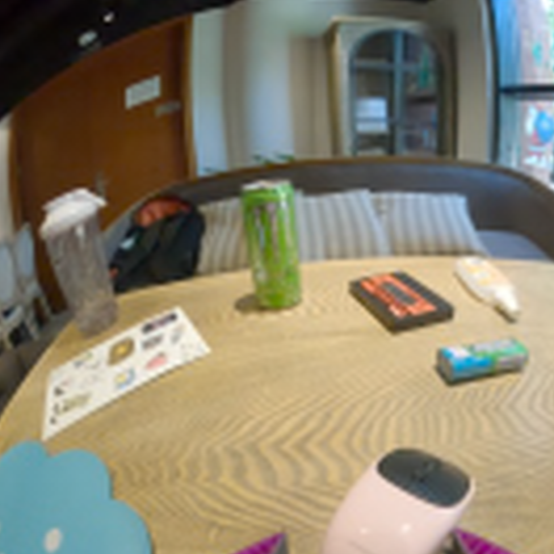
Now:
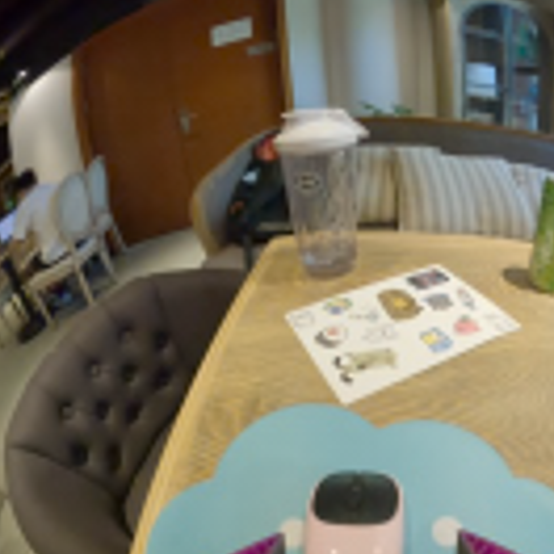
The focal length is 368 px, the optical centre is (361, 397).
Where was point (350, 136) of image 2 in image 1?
[87, 211]
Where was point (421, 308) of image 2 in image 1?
[134, 351]
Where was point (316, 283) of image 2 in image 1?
[83, 342]
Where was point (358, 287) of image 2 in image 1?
[104, 341]
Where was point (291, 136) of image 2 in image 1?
[51, 219]
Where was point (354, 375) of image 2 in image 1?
[58, 417]
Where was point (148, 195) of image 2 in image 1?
hidden
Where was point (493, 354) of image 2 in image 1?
[164, 384]
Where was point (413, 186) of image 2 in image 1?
hidden
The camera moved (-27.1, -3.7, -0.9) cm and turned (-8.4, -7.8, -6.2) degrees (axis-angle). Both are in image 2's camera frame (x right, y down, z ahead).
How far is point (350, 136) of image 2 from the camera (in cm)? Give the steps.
In image 1: (87, 211)
Lens distortion: too large to triangulate
Estimated depth ~ 32.6 cm
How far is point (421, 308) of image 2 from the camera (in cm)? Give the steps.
In image 1: (134, 351)
Lens distortion: too large to triangulate
Estimated depth ~ 39.8 cm
